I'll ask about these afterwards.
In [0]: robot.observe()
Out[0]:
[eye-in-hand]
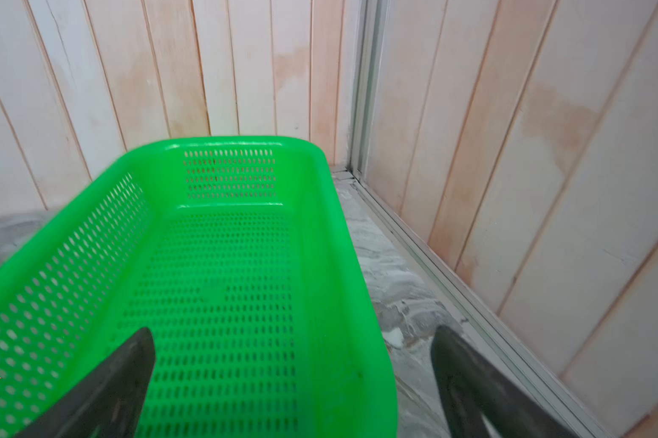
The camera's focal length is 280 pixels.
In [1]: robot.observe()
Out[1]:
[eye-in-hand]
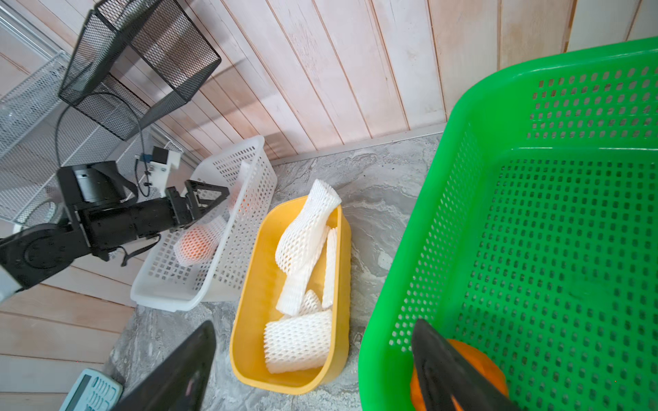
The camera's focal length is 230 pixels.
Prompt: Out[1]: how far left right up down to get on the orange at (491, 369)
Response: 13.4 centimetres right; 9.8 centimetres down

